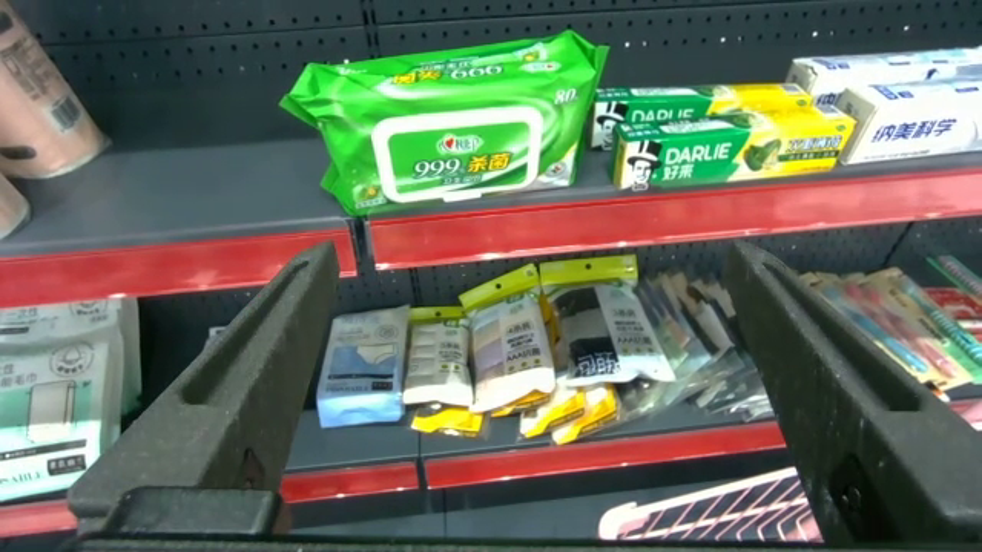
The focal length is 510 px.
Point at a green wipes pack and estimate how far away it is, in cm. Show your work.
Pixel: (448, 124)
Endpoints: (326, 141), (591, 106)
Apparent size = √((591 - 326)² + (141 - 106)²) = 267 px
Physical size ≈ 17.8 cm
Distance = focal length · physical size / apparent size = 510 · 17.8 / 267 = 34.0 cm
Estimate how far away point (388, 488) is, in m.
0.72
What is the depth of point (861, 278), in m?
0.97
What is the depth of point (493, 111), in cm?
32.4
